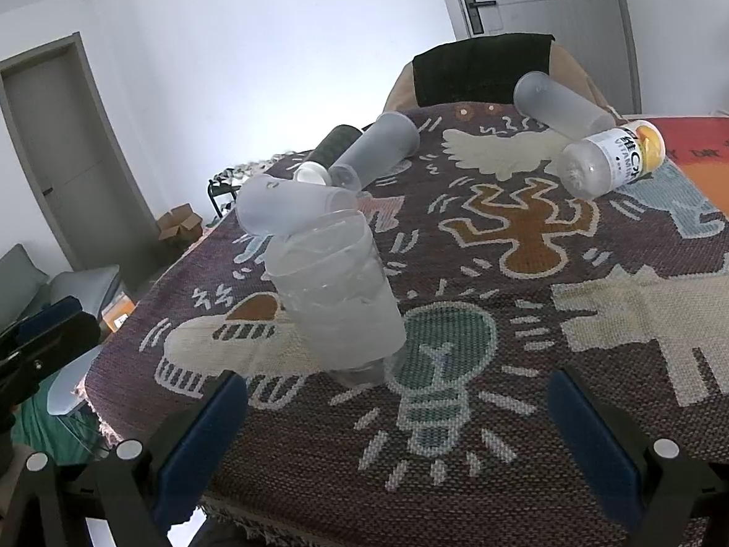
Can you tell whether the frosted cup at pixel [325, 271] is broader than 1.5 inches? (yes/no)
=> yes
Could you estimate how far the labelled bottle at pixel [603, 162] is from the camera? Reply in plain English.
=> Somewhere near 12.9 inches.
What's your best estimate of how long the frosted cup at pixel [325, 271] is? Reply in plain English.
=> Around 4.5 inches, longest side.
